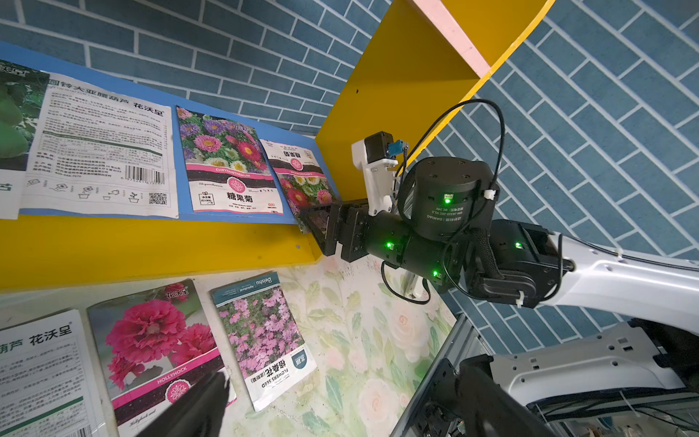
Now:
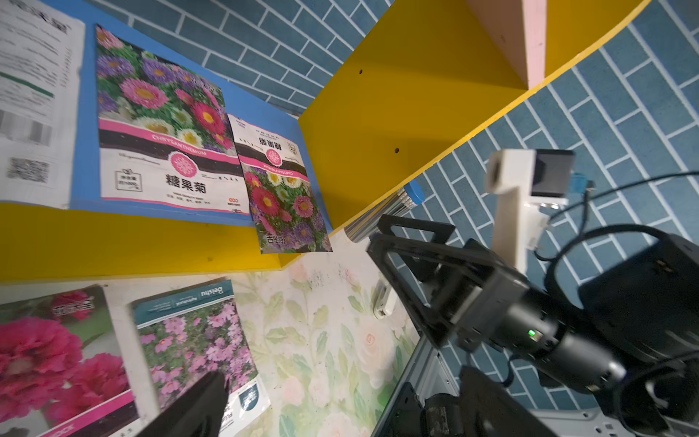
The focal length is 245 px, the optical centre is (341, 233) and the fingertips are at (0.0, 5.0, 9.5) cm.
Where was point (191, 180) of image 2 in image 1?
[242, 194]
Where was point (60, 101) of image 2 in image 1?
[165, 157]
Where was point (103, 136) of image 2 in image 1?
[189, 173]
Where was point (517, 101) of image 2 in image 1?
[470, 92]
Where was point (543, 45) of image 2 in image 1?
[474, 48]
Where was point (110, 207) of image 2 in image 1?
[199, 216]
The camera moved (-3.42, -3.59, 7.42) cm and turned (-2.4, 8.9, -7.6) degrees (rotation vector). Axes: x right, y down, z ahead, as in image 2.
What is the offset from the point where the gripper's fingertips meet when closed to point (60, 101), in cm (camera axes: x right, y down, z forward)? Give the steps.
In image 1: (165, 157)
Lens distortion: small
Without the rotation = (165, 157) rotated by (2.4, -8.9, 7.6) degrees = (111, 105)
Parallax in x = 111 - 60 = 51 px
Pixels from centre = 111 - 341 = -230 px
Depth = (focal length * move right - pixels from centre * move ahead) / parallax = (245 * (-3.42) - (-230) * 7.42) / 51 = (-837.9 - (-1706.6)) / 51 = 868.7 / 51 = 17.0 cm
Right of the camera ≈ -19.5 cm
Down from the camera ≈ -8.7 cm
From the fingertips = (right, down, depth) - fingertips = (-19.5, -8.7, 17.0) - (0.0, 5.0, 9.5) = (-19.5, -13.7, 7.5) cm
Between the fingers? no
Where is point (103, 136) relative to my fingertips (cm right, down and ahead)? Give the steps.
In image 1: (189, 173)
Lens distortion: small
Without the rotation = (189, 173) rotated by (2.4, -8.9, 7.6) degrees = (139, 129)
Parallax in x = 139 - 103 = 36 px
Pixels from centre = 139 - 341 = -202 px
Depth = (focal length * move right - pixels from centre * move ahead) / parallax = (245 * (-3.42) - (-202) * 7.42) / 36 = (-837.9 - (-1498.84)) / 36 = 660.94 / 36 = 18.4 cm
Right of the camera ≈ -17.9 cm
Down from the camera ≈ -7.0 cm
From the fingertips = (right, down, depth) - fingertips = (-17.9, -7.0, 18.4) - (0.0, 5.0, 9.5) = (-17.9, -12.0, 8.9) cm
Between the fingers? no
